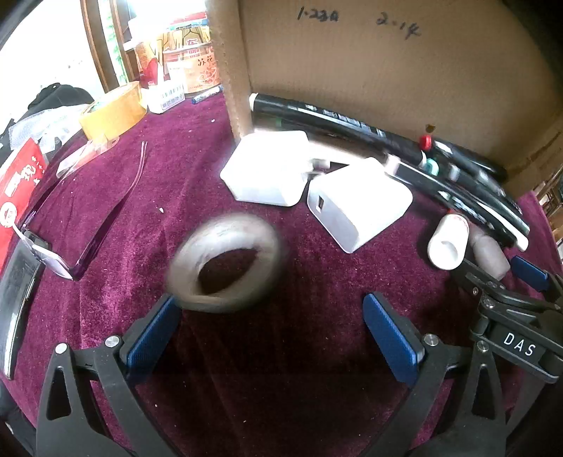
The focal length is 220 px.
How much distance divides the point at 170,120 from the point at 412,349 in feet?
1.01

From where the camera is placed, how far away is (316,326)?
0.344 ft

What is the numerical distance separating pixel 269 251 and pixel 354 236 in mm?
49

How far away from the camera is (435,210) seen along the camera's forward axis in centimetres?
14.7

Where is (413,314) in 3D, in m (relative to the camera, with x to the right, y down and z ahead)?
(0.087, 0.051, 0.104)

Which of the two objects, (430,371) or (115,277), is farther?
(115,277)

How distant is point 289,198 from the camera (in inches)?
5.37

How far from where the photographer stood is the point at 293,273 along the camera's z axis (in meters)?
0.12

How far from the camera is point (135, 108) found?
0.22 m

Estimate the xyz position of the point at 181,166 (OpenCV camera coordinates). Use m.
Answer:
(-0.078, -0.057, 0.174)

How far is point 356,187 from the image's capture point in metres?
0.12

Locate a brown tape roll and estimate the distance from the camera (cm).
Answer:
(113,109), 19.4 cm

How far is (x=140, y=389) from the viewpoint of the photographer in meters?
0.08

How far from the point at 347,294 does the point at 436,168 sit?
0.12 m

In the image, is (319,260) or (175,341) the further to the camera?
(319,260)

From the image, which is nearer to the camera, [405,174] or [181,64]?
[405,174]

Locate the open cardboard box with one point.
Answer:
[387, 63]

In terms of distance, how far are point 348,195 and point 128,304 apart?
0.15m

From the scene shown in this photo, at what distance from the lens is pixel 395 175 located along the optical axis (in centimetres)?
12.3

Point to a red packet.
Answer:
[18, 190]
